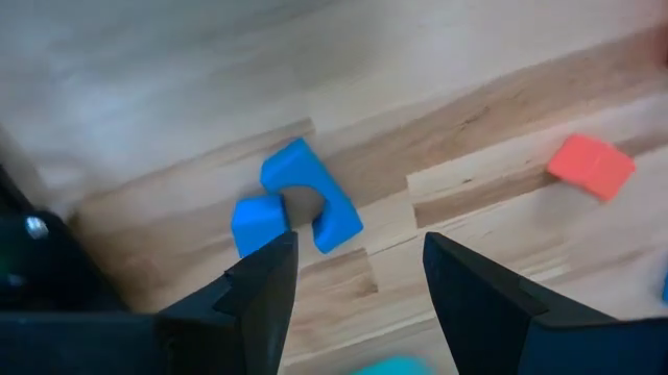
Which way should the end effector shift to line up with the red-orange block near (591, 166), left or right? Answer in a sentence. In the photo, the red-orange block near (591, 166) is found to the right of the gripper.
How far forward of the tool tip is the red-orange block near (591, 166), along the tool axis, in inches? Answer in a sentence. Along the tool axis, the red-orange block near (591, 166) sits beyond the tool tip by 4.1 inches.
